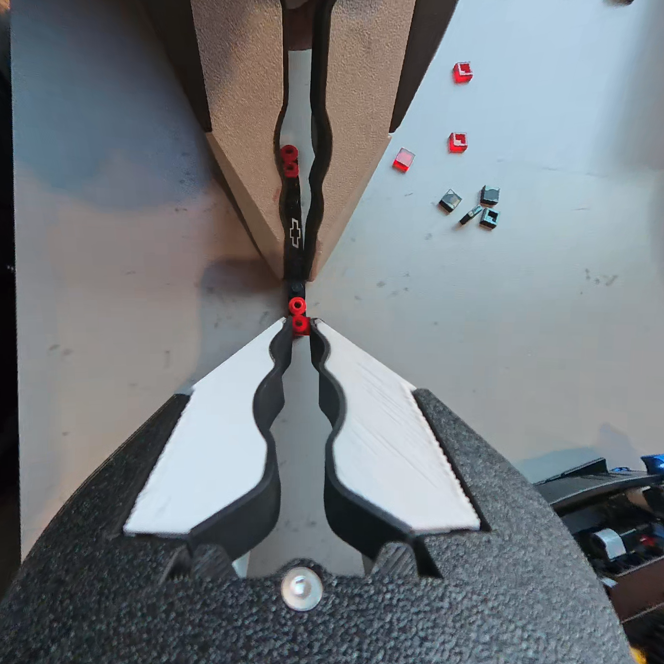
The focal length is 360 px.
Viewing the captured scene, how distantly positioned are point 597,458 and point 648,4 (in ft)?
0.83

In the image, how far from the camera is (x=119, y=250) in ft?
0.52

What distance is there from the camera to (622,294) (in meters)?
0.20

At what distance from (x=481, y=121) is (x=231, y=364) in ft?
0.60

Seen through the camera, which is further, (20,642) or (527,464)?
(527,464)

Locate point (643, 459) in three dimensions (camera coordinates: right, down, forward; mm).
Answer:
(135, 57, 164)

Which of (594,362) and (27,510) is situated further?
(594,362)

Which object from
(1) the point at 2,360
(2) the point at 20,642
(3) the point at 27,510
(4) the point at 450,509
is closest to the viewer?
(2) the point at 20,642

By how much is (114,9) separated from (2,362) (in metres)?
0.18

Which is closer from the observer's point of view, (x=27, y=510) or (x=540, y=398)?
(x=27, y=510)

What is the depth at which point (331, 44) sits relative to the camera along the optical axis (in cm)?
11.3

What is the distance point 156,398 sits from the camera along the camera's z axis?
149 millimetres

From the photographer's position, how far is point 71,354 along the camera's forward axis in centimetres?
14.6

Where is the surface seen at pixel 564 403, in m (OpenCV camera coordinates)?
(0.111, 0.037, 0.181)

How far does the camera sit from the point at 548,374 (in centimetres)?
18.2

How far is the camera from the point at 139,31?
0.18 metres

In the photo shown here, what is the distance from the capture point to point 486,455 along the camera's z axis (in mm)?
79

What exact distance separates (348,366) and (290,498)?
81 mm

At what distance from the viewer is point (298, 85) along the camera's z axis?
0.614 ft

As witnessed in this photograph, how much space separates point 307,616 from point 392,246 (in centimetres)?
16.0

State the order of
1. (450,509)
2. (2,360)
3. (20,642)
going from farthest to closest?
(2,360)
(450,509)
(20,642)

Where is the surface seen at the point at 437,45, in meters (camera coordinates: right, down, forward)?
(0.031, -0.087, 0.121)
